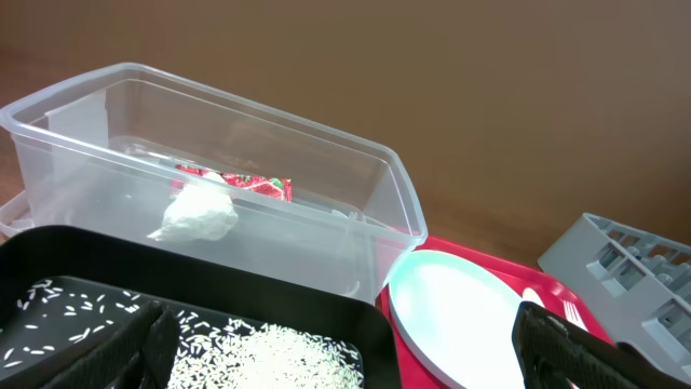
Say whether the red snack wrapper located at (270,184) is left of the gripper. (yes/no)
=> Yes
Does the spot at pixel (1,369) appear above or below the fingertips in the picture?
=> Below
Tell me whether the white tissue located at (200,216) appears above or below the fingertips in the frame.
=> Above
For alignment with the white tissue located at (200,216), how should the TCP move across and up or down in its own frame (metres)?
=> Left: 0.106 metres and down: 0.054 metres
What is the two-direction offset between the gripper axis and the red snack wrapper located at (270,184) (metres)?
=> Left: 0.092 metres and down: 0.103 metres
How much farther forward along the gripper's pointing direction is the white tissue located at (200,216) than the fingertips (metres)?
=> 0.151 metres
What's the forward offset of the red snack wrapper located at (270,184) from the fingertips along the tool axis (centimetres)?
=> 31.7 centimetres
